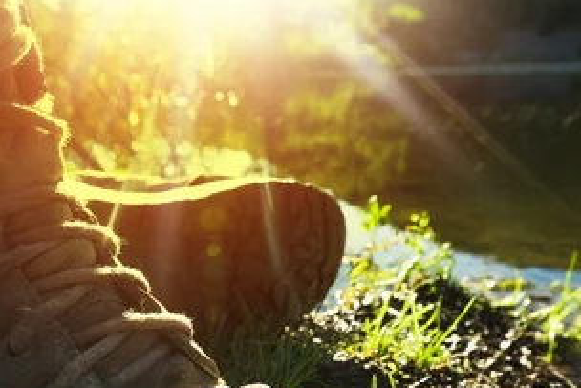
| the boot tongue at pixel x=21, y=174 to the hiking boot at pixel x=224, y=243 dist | 0.22 metres. |
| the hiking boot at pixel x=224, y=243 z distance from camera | 0.65 metres. |
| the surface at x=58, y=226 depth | 0.44 metres. |
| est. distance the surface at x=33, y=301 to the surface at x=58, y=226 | 0.03 metres. |
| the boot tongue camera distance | 0.44 metres. |
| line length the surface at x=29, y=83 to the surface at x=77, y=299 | 0.09 metres. |
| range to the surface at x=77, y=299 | 0.44 metres. |
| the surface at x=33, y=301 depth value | 0.43 metres. |
